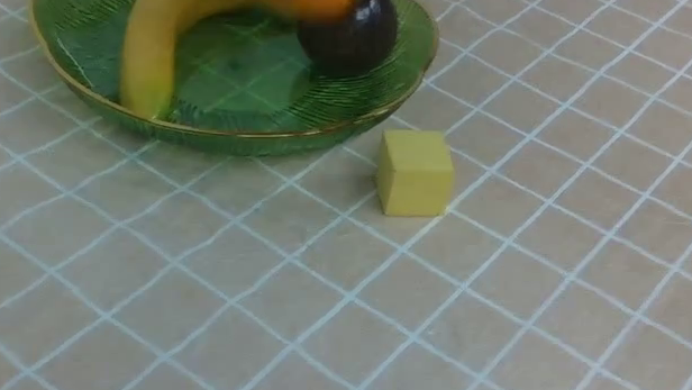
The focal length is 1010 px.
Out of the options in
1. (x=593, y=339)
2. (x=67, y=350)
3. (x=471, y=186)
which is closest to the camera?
(x=67, y=350)

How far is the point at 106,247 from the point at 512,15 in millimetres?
395

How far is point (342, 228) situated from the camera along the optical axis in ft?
1.874

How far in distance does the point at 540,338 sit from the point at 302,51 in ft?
0.922

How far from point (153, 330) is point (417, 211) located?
0.173 metres

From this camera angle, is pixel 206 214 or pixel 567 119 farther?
pixel 567 119

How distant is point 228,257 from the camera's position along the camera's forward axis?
53.8 cm

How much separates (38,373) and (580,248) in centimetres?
30.8

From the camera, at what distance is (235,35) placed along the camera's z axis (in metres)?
0.710

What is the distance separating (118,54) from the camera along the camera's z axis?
0.665 m

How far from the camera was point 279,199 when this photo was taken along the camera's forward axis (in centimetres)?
58.1

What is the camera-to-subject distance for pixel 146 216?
0.552 meters

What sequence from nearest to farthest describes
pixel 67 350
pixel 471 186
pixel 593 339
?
pixel 67 350 < pixel 593 339 < pixel 471 186

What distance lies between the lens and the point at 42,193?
0.553m

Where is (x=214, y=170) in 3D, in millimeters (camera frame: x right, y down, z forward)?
(-77, -14, 591)

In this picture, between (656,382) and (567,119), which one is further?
(567,119)

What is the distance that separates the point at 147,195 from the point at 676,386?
29.8 cm

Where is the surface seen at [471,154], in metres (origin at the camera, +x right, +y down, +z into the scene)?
(0.078, -0.025, 0.644)

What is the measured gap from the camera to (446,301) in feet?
1.768

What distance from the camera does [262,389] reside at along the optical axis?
0.473 metres

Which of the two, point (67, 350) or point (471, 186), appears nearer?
point (67, 350)

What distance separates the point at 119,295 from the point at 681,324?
0.977 ft

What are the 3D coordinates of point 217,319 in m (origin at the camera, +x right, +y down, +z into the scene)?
(-0.064, 0.062, 0.503)
